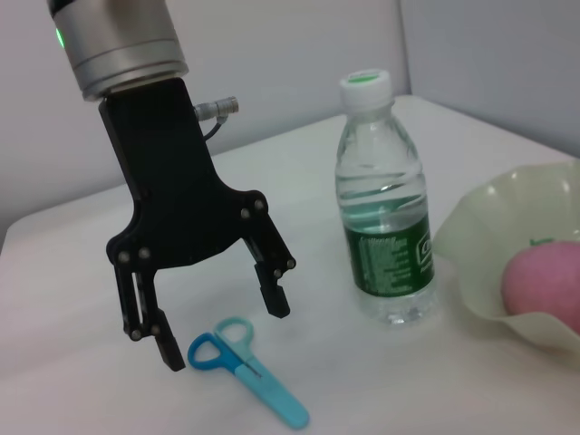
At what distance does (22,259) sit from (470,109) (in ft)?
1.875

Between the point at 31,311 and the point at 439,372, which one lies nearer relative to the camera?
the point at 439,372

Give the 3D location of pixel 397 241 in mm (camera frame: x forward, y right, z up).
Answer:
(358, 66, -15)

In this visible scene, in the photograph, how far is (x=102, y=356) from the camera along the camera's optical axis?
1.432 feet

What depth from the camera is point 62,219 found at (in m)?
0.691

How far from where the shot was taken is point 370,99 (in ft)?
1.065

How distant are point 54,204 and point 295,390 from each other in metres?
0.518

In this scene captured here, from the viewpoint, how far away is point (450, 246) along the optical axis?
0.385m

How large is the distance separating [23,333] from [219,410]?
0.754 feet

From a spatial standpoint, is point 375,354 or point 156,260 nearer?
point 156,260

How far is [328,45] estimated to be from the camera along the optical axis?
2.562ft

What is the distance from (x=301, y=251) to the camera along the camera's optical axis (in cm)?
51.0

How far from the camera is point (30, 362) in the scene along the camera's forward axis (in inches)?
17.70

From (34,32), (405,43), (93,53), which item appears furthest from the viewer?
(405,43)

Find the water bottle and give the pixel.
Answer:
(385, 209)

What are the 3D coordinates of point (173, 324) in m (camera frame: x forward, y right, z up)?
(0.452, -0.101, -0.087)

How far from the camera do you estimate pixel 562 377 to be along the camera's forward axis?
328mm

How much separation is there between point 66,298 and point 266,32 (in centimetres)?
43.6
